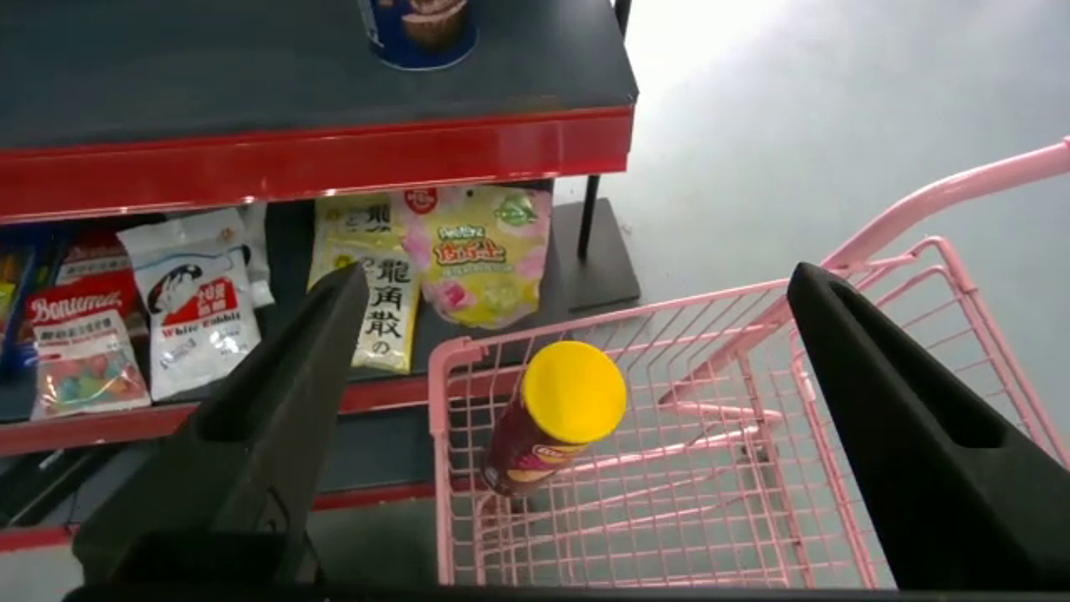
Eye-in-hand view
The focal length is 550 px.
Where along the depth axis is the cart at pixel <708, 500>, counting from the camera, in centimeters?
105.5 cm
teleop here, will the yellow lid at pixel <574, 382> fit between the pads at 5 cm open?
Nope
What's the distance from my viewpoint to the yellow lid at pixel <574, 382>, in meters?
0.348 m
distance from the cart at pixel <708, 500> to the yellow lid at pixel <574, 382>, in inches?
33.1 in
